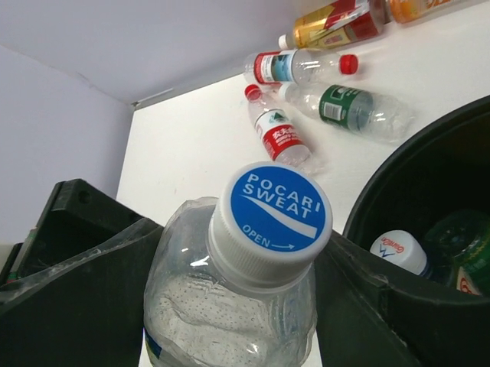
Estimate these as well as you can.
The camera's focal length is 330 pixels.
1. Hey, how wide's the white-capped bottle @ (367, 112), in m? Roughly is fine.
roughly 0.06 m
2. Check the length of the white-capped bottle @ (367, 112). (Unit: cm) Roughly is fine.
roughly 23 cm
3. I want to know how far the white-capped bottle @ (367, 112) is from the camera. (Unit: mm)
roughly 464 mm
